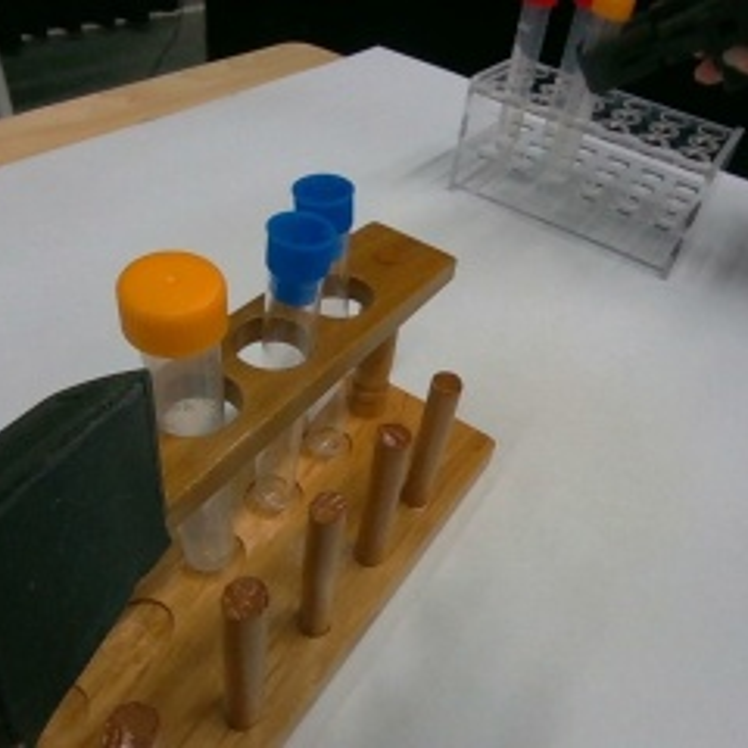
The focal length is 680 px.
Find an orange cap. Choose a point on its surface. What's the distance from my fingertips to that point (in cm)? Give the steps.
Where the fingertips would meet: pixel (475, 420), depth ≈ 11.4 cm
Orange cap: pixel (172, 282), depth ≈ 13.1 cm
Forward = object depth − fingertip depth = 13.1 − 11.4 = 1.7 cm
Right of the fingertips ≈ -5.7 cm
Down from the fingertips ≈ -2.6 cm
Total distance = √(forward² + right² + down²) = √(1.7² + (-5.7)² + (-2.6)²) = 6.5 cm
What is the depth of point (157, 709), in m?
0.176
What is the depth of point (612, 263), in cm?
41.4
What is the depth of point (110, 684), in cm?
17.8
